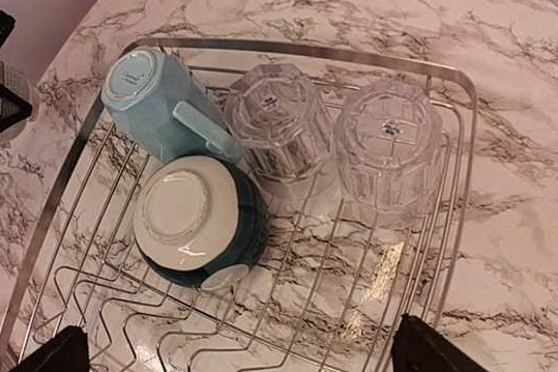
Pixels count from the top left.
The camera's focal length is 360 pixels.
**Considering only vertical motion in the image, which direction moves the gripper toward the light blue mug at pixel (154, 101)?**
up

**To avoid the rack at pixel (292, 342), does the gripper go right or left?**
left

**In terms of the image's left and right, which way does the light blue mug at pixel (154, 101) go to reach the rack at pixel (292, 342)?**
right

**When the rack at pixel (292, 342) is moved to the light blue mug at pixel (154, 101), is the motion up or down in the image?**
up

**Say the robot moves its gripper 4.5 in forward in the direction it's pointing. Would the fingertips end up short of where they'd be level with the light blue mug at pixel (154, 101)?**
yes

